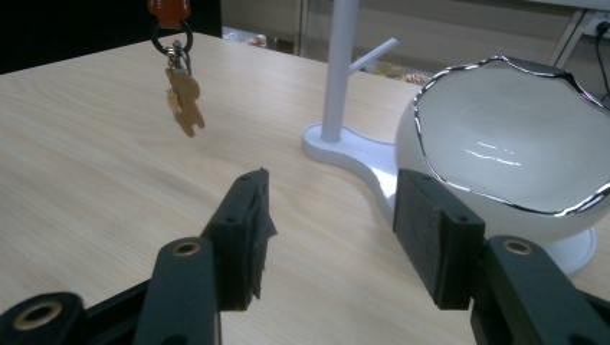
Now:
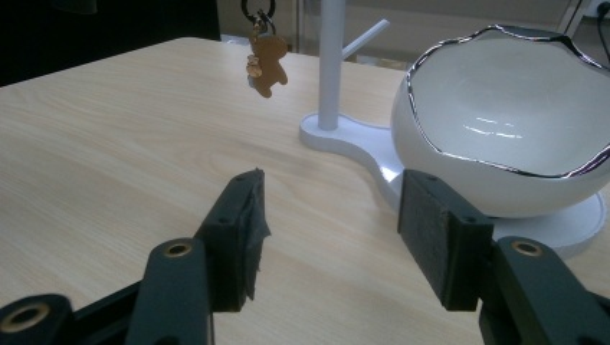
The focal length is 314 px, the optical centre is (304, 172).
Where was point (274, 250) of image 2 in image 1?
[273, 265]
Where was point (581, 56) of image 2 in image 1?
[583, 93]
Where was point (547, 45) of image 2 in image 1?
[550, 80]
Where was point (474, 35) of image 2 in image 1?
[481, 63]
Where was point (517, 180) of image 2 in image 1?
[513, 214]
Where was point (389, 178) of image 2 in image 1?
[388, 195]
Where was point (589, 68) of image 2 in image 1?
[589, 105]
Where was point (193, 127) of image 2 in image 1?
[196, 129]
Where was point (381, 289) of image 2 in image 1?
[378, 309]
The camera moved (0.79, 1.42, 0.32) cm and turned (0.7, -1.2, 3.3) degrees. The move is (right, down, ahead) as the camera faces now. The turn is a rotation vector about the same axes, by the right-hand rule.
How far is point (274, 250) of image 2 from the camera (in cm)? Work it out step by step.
Match in image 1: (273, 265)
Lens distortion: small
Without the rotation = (273, 265) rotated by (-0.7, 1.2, -3.3) degrees = (285, 270)
Parallax in y = 270 - 250 = 20 px
Pixels from centre = 270 - 172 = 98 px
Depth = (focal length * move down - pixels from centre * move ahead) / parallax = (314 * 1.42 - 98 * 0.32) / 20 = (445.88 - 31.36) / 20 = 414.52 / 20 = 20.7 cm
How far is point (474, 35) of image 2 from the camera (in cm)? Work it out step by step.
Match in image 1: (481, 63)
Lens distortion: small
Without the rotation = (481, 63) rotated by (-0.7, 1.2, -3.3) degrees = (482, 56)
Parallax in y = 56 - 35 = 21 px
Pixels from centre = 56 - 172 = -116 px
Depth = (focal length * move down - pixels from centre * move ahead) / parallax = (314 * 1.42 - (-116) * 0.32) / 21 = (445.88 - (-37.12)) / 21 = 483 / 21 = 23.0 cm
